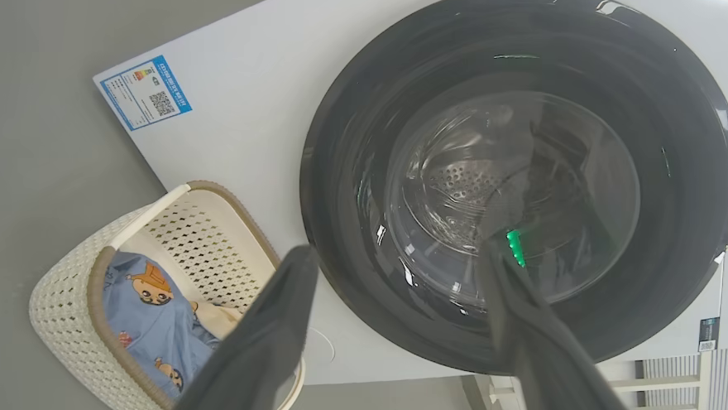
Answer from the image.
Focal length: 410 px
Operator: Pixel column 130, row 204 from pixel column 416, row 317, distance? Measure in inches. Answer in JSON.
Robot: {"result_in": 15.2}
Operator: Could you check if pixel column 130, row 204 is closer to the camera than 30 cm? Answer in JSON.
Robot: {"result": false}
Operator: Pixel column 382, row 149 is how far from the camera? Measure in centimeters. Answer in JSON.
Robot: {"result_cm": 43.8}
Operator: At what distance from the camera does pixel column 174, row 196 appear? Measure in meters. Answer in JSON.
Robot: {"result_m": 0.448}
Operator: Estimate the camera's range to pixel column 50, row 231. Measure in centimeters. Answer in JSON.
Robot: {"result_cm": 45.3}
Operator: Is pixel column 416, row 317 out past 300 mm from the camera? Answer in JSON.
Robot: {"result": true}
